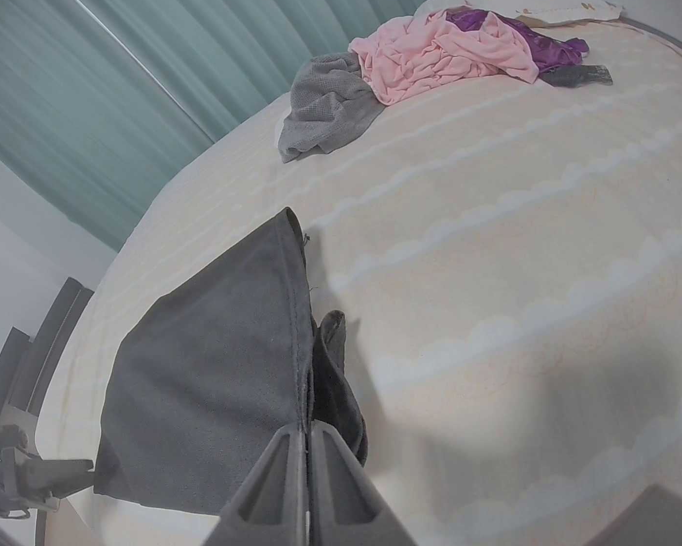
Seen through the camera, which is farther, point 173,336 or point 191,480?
point 173,336

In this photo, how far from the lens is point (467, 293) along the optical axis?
0.134m

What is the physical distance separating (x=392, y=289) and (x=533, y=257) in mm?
85

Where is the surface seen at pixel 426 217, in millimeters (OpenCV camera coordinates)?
(62, -40, 180)

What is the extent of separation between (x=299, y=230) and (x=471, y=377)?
0.161 m

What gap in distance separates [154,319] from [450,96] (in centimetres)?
45.5

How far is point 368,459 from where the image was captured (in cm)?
10.3

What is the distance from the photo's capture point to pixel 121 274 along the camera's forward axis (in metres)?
0.564

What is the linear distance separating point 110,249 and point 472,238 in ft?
9.445

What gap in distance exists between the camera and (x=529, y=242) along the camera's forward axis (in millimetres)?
134

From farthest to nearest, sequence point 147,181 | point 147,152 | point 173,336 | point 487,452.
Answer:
point 147,181
point 147,152
point 173,336
point 487,452

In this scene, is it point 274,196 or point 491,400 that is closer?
point 491,400

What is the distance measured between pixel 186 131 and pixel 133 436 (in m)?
1.754

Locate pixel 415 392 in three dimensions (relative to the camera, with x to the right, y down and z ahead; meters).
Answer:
(0.038, 0.057, 0.115)

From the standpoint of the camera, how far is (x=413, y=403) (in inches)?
4.40

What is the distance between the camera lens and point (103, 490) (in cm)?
12.6

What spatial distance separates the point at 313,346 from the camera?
0.127m

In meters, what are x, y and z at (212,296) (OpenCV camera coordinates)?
(-0.110, 0.019, 0.199)

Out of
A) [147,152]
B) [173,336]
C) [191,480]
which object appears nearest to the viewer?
[191,480]

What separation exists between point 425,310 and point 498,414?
0.065 metres

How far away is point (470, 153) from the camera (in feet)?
0.662

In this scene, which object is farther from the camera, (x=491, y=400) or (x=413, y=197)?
(x=413, y=197)

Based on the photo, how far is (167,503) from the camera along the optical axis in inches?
4.14
